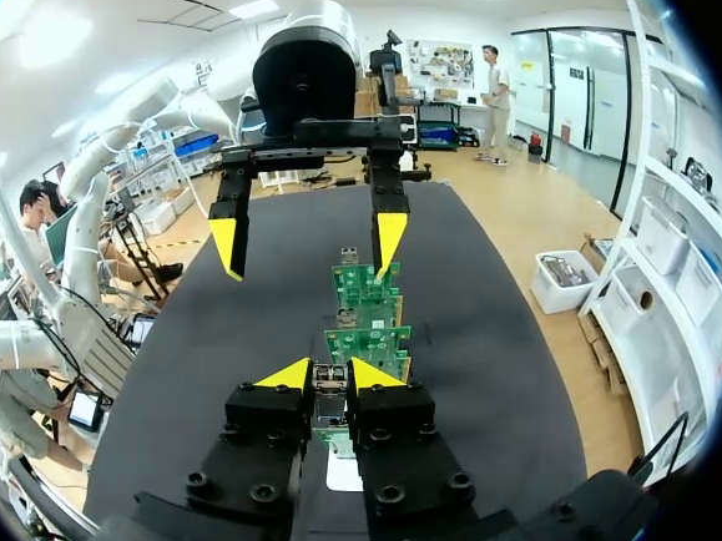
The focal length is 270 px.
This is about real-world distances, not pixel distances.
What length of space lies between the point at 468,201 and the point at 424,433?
8.134 ft

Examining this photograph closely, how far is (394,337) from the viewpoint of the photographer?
19.8 centimetres

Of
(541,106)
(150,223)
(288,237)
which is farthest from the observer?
(541,106)

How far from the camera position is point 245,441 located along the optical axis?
60 millimetres

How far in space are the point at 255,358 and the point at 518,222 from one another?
7.327 ft

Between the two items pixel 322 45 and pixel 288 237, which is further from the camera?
pixel 288 237

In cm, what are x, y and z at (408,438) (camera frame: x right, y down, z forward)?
(1.5, 5.1, 6.8)

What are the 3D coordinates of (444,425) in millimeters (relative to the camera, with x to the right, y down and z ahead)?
(97, 174, 250)

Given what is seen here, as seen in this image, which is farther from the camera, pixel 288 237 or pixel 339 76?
pixel 288 237

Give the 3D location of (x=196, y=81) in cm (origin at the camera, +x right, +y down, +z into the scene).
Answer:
(-263.9, -313.7, 285.3)

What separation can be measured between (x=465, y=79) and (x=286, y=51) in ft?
15.483

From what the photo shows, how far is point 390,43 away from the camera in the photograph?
174.6cm

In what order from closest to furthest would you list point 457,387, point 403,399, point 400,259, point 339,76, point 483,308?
point 403,399
point 339,76
point 457,387
point 483,308
point 400,259

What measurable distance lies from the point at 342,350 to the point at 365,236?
0.378 meters

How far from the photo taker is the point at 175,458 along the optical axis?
0.688ft

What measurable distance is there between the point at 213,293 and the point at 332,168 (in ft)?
9.704

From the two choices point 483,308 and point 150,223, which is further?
point 150,223

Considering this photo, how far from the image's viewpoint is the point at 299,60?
0.390 ft

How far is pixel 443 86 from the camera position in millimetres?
3369

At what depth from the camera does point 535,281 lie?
129.1cm

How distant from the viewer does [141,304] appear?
1.563 meters

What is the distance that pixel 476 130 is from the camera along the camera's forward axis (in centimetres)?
364.0

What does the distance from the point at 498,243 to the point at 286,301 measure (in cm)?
173.6
